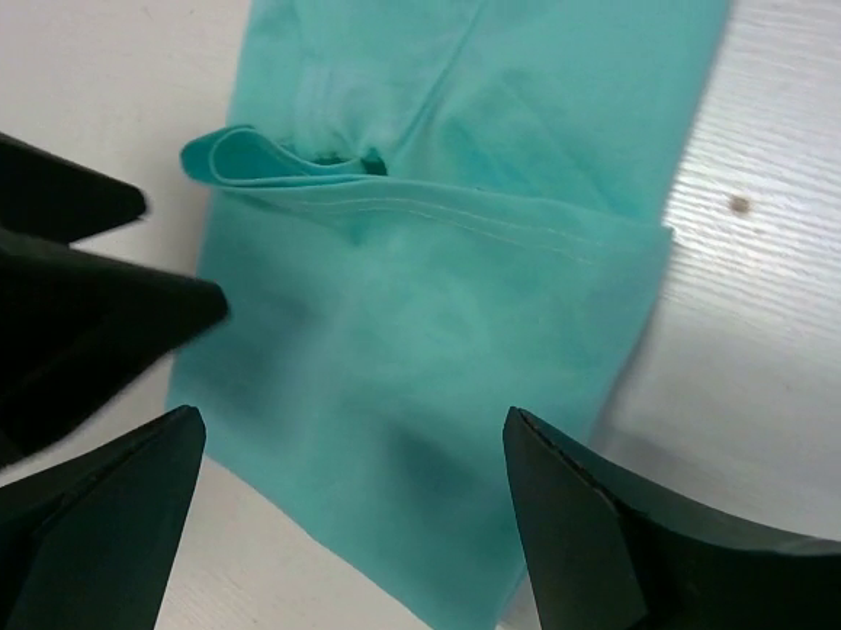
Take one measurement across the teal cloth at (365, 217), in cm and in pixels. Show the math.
True size ≈ 19.7 cm
Endpoints: (199, 138), (632, 345)
Size in pixels = √((632 − 199)² + (345 − 138)²) = 480 px
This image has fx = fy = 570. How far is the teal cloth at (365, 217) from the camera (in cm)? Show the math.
Distance from the camera = focal length × true size ÷ size in pixels = 570 × 19.7 ÷ 480 = 23.4 cm
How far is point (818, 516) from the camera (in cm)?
19.2
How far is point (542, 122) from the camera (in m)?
0.22
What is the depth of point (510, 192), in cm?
22.4
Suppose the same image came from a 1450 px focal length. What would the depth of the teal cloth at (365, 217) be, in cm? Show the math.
Distance from the camera = focal length × true size ÷ size in pixels = 1450 × 19.7 ÷ 480 = 59.5 cm
